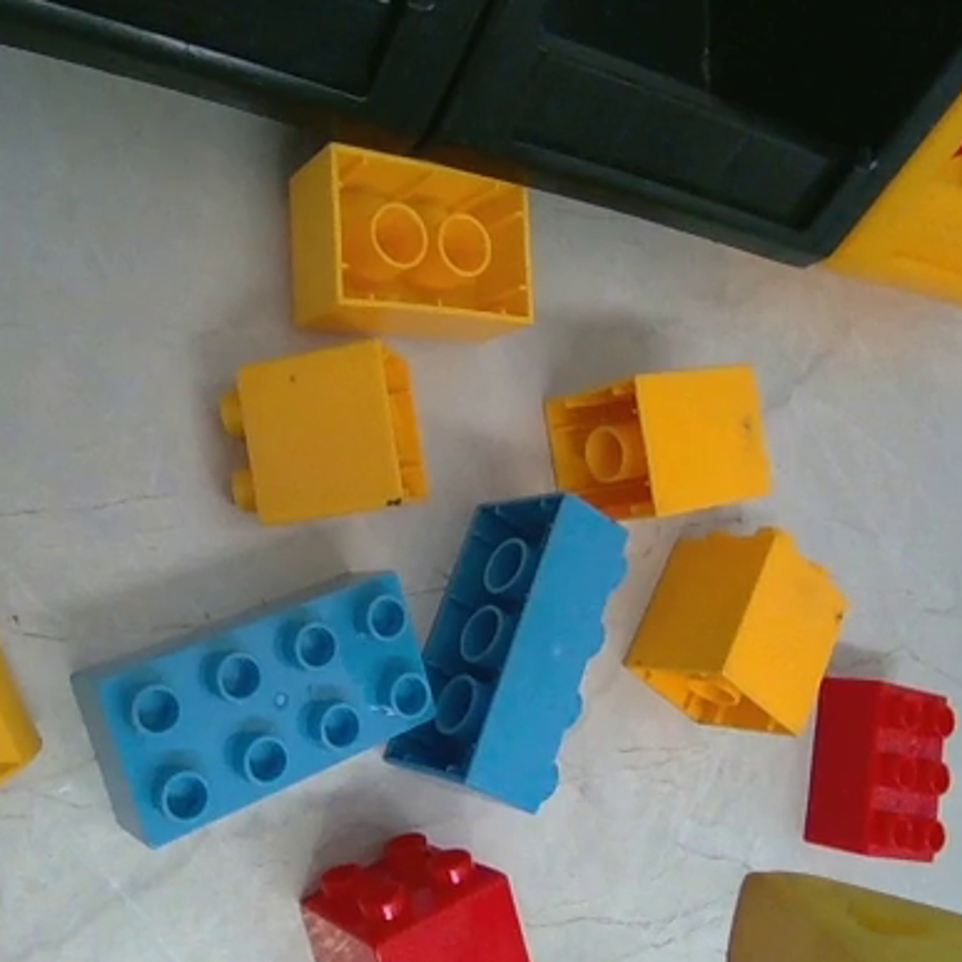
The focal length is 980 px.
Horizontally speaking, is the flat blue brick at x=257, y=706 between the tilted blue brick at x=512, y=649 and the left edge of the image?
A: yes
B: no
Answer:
A
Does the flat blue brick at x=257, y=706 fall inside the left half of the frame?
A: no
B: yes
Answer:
B
